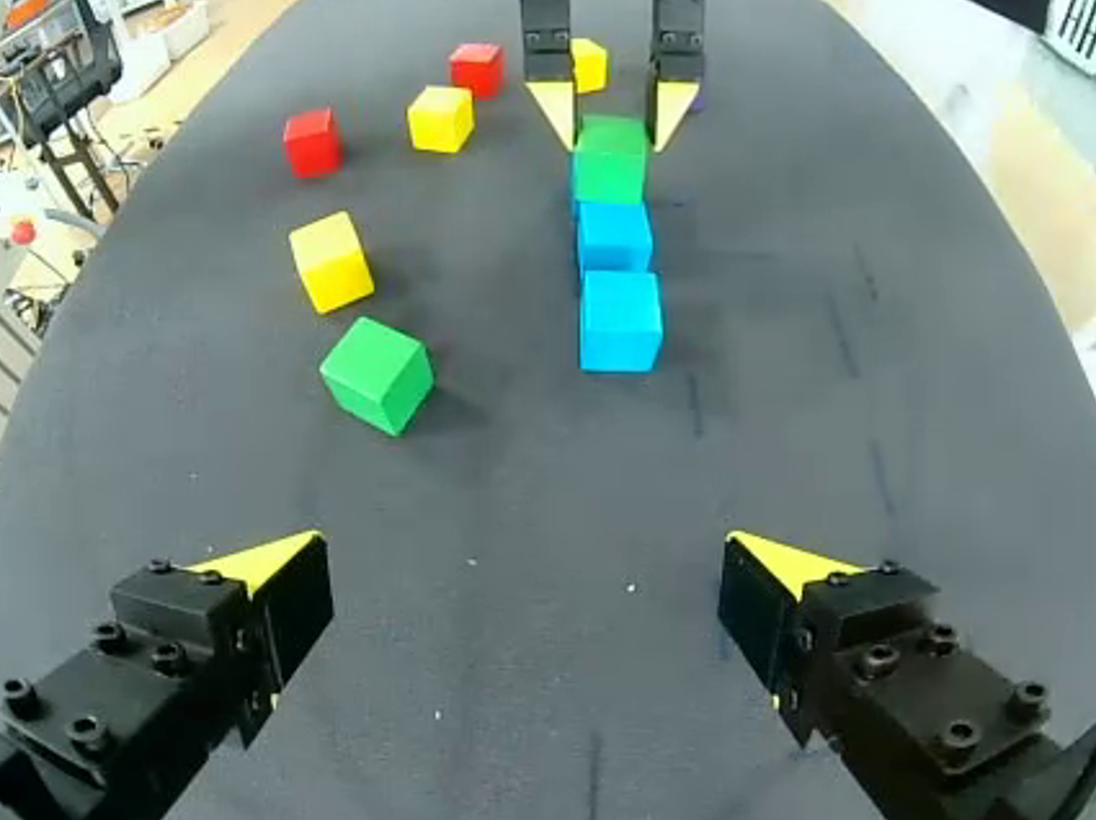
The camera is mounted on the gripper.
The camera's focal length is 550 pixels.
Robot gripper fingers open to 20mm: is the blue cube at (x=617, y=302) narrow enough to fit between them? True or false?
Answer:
false
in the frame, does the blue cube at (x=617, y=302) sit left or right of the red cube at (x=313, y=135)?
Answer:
right
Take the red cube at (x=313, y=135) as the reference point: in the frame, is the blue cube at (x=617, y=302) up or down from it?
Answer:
down
